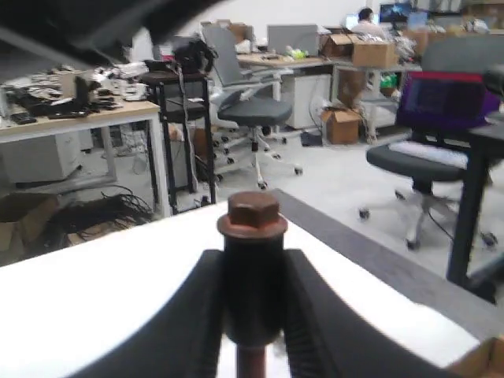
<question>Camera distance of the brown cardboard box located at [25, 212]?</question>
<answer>Its depth is about 196.0 centimetres.</answer>
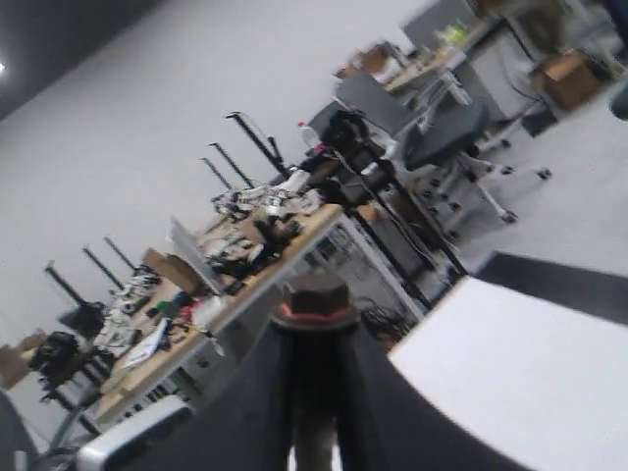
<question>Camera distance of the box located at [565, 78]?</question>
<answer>Its depth is about 294.9 centimetres.</answer>
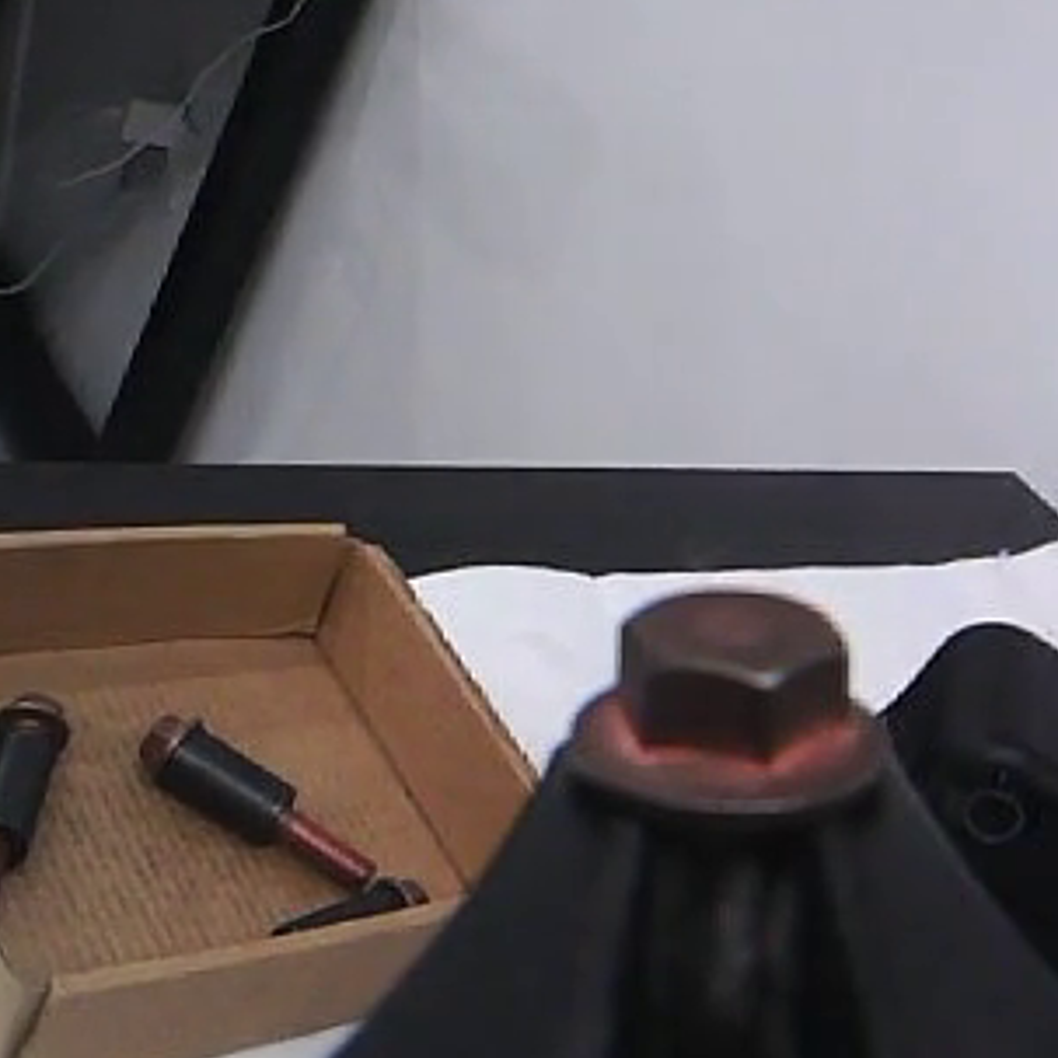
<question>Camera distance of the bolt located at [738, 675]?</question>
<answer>Its depth is about 9.8 centimetres.</answer>
